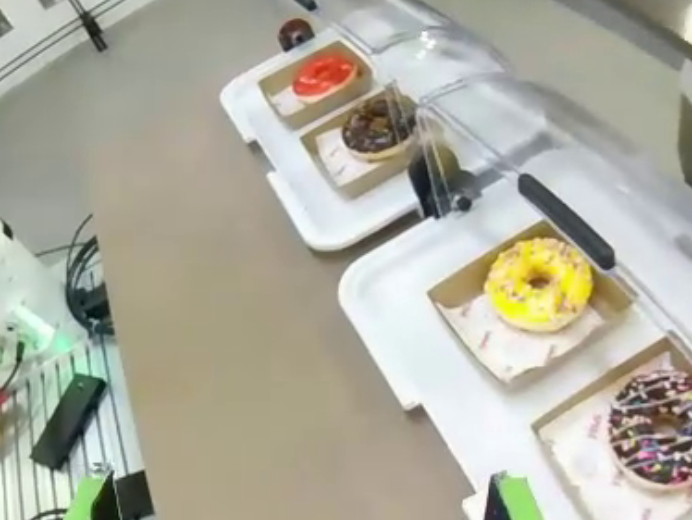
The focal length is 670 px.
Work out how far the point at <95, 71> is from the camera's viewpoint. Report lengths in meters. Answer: 3.669 m.
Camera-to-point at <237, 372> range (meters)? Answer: It's 0.671 m away.
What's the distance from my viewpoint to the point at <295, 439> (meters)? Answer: The camera is 0.599 m from the point at <295, 439>.
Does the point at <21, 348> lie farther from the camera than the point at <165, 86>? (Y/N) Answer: N
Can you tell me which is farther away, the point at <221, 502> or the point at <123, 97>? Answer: The point at <123, 97> is the farther one.
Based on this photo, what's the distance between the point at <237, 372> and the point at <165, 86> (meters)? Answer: I get 2.769 m.
